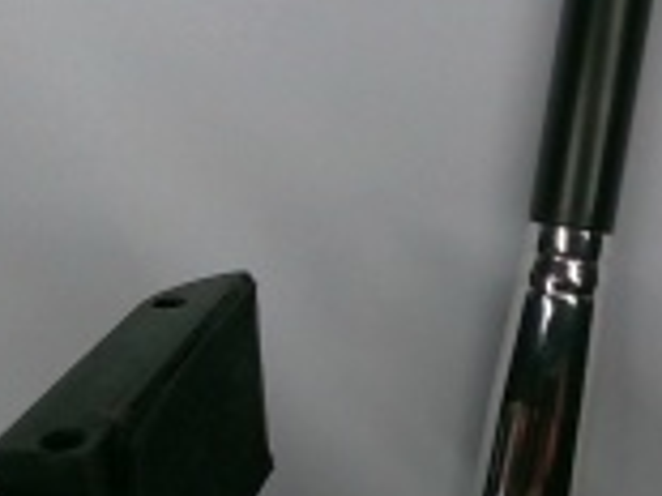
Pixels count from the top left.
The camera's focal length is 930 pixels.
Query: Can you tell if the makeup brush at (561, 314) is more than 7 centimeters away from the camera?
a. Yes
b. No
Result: a.
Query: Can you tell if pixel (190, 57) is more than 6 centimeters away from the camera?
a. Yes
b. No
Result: a.
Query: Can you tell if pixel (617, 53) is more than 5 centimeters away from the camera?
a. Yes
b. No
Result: a.
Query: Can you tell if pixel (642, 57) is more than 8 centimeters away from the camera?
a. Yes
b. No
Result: a.
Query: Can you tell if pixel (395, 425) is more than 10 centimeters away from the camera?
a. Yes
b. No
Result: a.
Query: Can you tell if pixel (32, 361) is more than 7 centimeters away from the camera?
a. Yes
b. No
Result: a.
